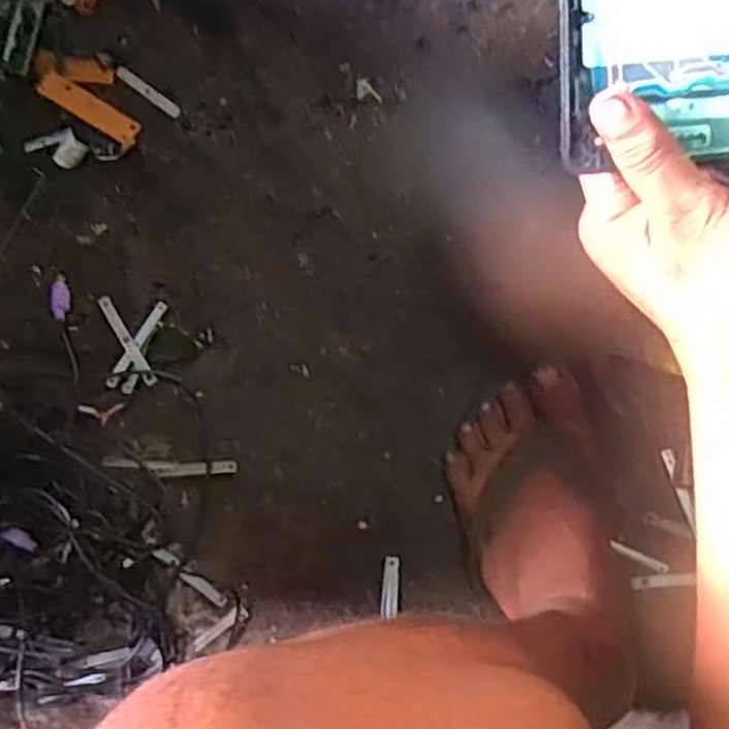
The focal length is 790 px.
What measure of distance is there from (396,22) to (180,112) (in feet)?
0.552

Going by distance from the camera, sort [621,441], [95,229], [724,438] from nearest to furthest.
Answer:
[724,438] < [621,441] < [95,229]

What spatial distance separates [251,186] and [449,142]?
148 millimetres

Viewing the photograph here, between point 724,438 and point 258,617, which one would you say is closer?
point 724,438

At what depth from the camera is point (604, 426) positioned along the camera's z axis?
1.790 ft

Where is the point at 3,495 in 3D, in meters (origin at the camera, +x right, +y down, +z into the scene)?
(-0.267, 0.097, 0.585)

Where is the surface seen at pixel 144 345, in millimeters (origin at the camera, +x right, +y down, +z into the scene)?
(-166, -14, 598)

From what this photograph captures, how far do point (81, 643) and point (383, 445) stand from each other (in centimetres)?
27.8

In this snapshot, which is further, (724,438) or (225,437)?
(225,437)

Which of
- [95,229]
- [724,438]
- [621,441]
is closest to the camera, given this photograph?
[724,438]

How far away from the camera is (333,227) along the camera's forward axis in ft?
1.913

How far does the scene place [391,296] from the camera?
1.918 ft

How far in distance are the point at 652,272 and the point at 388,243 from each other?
284 millimetres

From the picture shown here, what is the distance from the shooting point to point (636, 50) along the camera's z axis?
31.3cm

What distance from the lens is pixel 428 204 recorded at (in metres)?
0.577

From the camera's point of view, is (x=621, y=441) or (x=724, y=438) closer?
(x=724, y=438)

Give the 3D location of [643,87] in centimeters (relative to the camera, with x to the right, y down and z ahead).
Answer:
(11.0, -10.9, 31.5)

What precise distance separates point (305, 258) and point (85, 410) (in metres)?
0.199

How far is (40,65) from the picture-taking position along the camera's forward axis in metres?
0.577

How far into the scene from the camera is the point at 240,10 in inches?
22.53

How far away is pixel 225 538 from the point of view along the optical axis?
0.606m

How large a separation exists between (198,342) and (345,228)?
0.461ft

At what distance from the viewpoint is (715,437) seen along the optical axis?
0.308 metres
